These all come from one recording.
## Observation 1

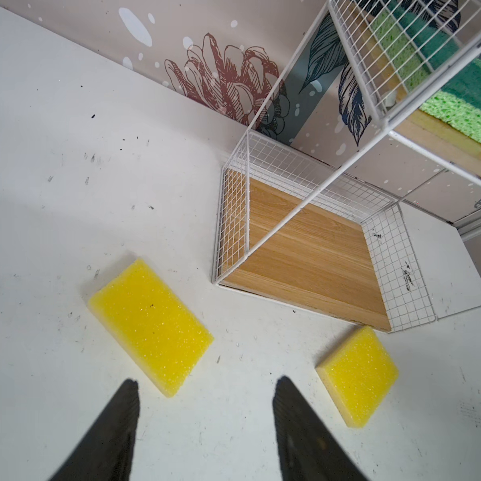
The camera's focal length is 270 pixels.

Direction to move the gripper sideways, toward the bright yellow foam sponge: left.
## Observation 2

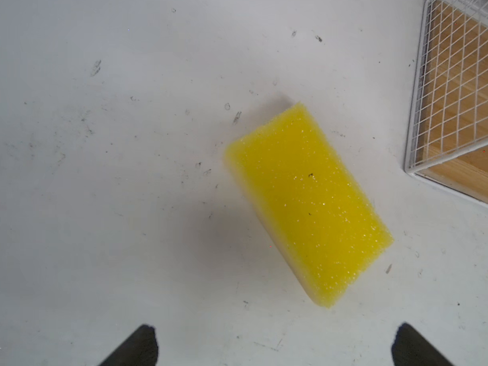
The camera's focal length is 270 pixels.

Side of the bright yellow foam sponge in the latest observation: right.
